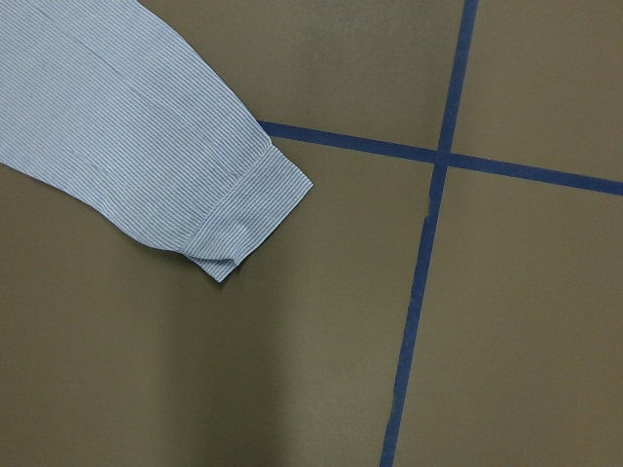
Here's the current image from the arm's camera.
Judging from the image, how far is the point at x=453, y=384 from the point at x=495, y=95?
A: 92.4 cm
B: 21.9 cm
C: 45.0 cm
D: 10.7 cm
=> B
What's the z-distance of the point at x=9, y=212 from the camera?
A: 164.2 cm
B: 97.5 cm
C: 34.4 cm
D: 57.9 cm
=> C
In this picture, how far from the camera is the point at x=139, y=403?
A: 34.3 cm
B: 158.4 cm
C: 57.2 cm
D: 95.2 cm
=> A
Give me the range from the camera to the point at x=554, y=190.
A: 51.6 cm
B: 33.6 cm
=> B
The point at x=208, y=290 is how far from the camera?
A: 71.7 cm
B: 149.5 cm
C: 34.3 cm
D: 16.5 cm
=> C
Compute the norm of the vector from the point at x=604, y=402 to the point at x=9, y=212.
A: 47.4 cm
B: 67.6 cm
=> A
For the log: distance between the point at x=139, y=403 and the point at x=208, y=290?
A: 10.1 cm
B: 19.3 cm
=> A
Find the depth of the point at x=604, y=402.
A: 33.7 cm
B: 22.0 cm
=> A
